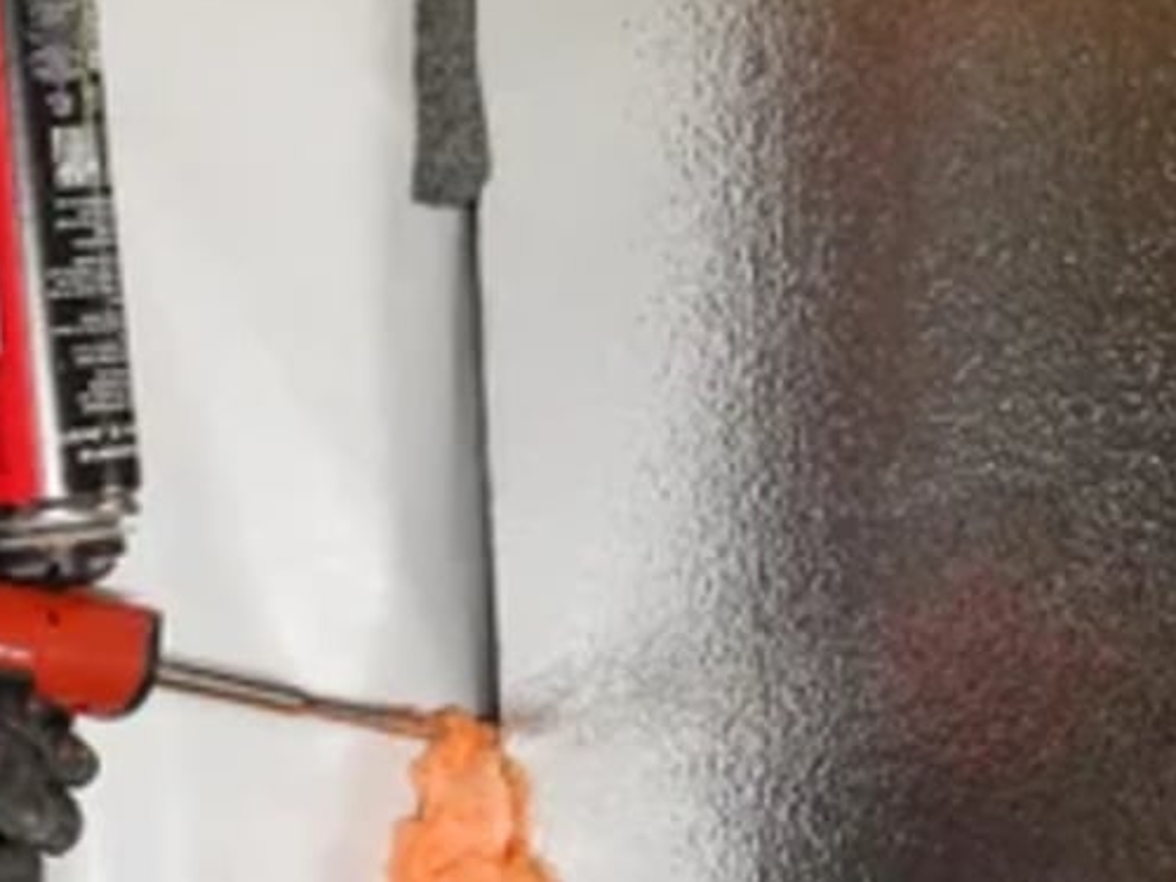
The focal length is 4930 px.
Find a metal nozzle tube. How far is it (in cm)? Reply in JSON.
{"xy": [288, 699], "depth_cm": 169.2}
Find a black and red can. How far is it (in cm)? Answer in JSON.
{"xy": [17, 196], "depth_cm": 158.8}
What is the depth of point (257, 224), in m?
1.703
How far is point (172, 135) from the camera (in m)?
1.676
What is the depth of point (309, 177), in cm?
172.1
